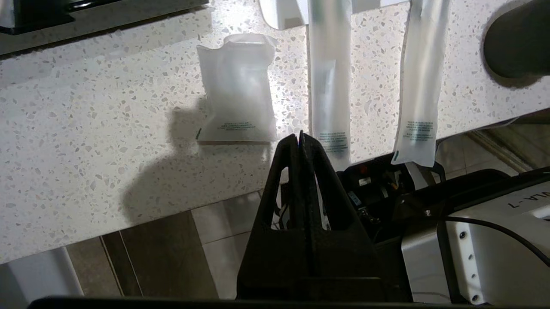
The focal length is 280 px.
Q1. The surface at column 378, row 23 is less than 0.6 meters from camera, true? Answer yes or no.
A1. yes

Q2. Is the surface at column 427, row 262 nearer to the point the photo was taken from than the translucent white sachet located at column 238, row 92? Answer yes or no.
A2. no

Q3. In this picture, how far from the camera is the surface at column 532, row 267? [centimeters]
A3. About 29.5 centimeters from the camera.

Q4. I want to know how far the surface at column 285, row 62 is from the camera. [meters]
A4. I'd say 0.245 meters.

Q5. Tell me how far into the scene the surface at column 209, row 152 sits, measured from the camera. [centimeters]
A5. Around 24.5 centimeters.

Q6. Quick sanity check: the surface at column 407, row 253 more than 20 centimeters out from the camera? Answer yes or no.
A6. yes

